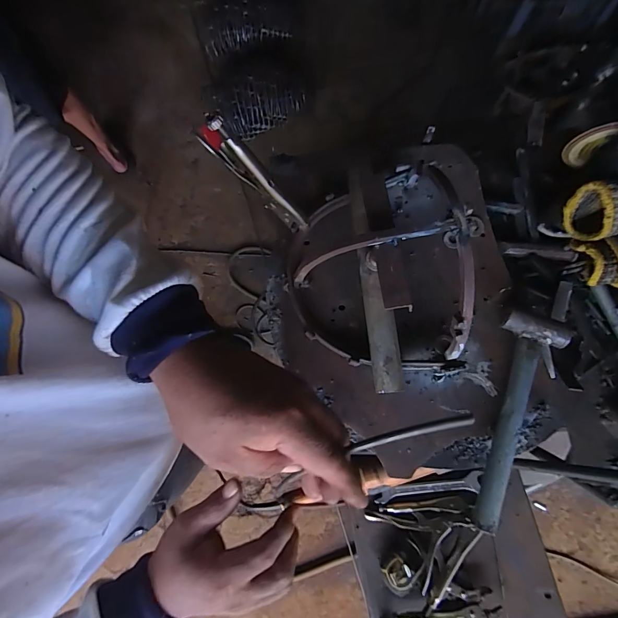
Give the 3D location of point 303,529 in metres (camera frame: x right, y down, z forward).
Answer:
(-0.017, 0.667, 1.123)

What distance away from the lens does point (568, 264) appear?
0.491m

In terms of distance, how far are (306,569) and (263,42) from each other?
198.4cm

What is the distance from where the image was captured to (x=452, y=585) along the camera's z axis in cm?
62.2

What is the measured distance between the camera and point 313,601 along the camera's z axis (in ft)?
3.529

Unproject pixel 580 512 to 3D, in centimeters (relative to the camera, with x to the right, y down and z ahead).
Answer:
(83.7, 62.8, 114.5)

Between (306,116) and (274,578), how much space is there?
1728 mm

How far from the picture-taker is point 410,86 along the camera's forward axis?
159.4 centimetres

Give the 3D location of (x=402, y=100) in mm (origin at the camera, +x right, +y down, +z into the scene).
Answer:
(407, -904, 1612)

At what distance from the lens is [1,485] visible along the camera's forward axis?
187mm

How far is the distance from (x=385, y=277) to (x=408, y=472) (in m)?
0.229

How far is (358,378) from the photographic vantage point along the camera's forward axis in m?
0.443

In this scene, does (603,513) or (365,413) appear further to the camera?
(603,513)

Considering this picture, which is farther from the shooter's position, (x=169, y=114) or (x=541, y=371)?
(x=169, y=114)

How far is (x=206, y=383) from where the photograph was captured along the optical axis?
0.219 m

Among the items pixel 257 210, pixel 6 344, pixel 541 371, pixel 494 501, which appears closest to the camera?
pixel 6 344

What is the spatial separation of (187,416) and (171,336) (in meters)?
0.048

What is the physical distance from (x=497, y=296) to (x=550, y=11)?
5.456ft

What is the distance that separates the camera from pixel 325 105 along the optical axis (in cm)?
162.2

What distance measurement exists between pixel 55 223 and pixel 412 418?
387 millimetres

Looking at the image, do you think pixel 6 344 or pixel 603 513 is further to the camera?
pixel 603 513

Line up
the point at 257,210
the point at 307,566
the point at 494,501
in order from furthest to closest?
the point at 257,210 → the point at 307,566 → the point at 494,501

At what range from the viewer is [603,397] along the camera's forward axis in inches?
18.32
